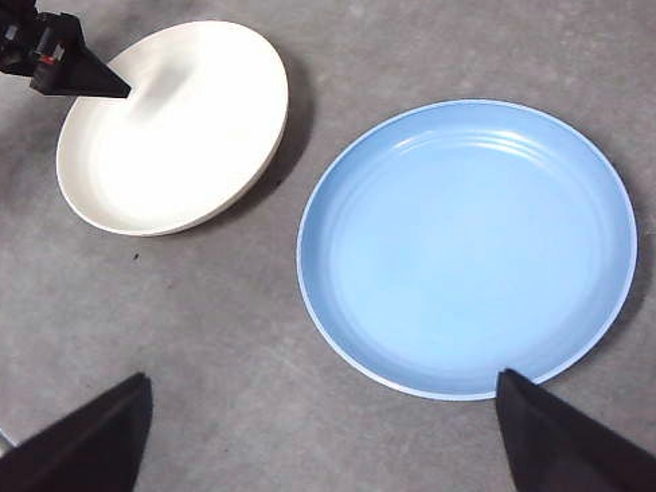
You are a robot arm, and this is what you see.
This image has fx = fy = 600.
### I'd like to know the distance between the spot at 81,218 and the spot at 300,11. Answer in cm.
25.3 centimeters

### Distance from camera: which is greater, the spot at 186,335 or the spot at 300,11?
The spot at 300,11

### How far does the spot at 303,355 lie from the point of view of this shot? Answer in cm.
38.9 centimeters

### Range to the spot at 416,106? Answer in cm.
44.6 centimeters

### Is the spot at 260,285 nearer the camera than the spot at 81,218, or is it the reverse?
The spot at 260,285

